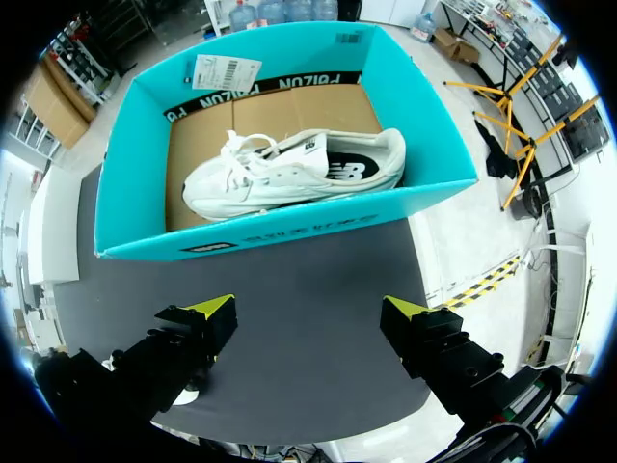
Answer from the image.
The Euclidean distance from the paper tag at (224, 70) to the point at (378, 265) measures 39.4 cm.
From where the picture was taken, the point at (277, 394) is about 24.6 cm away.
As far as I can tell, the paper tag at (224, 70) is 24.0 cm from the camera.
Measured from the camera, the point at (133, 229) is 19.6 cm away.
The range from the camera to the point at (337, 132) is 21.2 cm.
The estimated depth of the point at (260, 89) from the camera is 30.8 cm.
The point at (337, 132) and the point at (436, 271) sit about 116.6 cm from each other.
